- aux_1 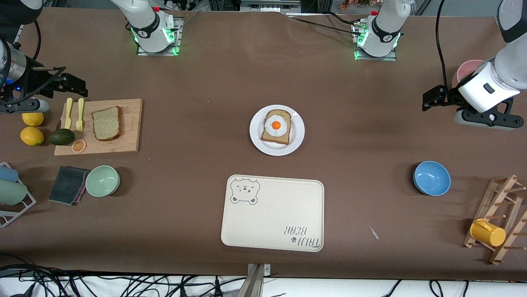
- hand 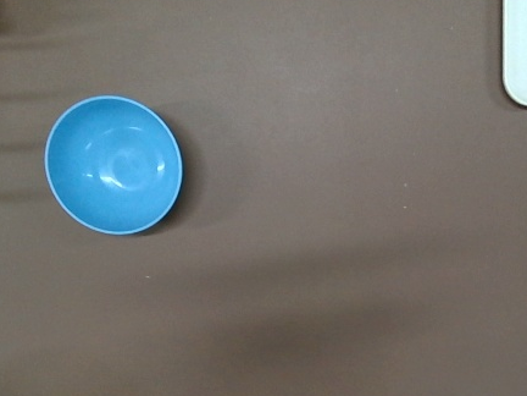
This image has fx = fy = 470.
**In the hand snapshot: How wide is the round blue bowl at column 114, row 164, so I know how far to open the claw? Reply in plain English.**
It measures about 13.5 centimeters.

